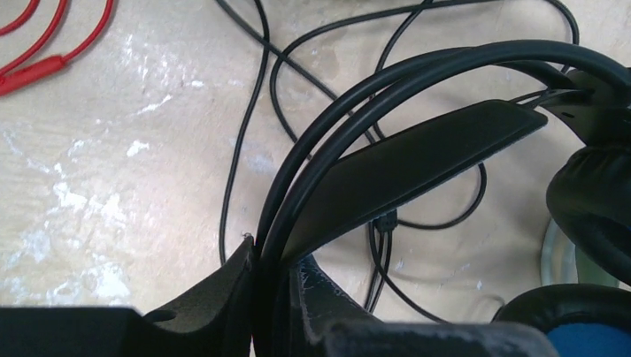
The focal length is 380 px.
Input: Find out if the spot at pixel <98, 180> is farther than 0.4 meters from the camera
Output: No
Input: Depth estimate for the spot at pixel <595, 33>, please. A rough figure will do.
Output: 0.28 meters
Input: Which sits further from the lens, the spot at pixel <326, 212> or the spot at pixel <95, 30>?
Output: The spot at pixel <95, 30>
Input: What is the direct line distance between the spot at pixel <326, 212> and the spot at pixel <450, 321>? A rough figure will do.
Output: 0.23 meters
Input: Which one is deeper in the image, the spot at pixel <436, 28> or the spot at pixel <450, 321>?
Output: The spot at pixel <450, 321>
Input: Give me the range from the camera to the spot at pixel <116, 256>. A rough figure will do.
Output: 0.23 meters
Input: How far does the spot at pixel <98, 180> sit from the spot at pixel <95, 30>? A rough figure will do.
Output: 0.08 meters
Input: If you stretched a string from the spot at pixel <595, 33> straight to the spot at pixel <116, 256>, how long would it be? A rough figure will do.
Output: 0.36 meters
